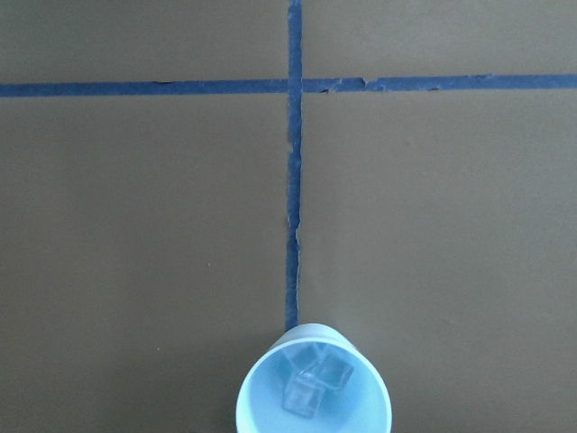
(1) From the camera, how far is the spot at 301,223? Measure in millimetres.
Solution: 294 millimetres
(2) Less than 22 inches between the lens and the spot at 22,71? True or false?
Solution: True
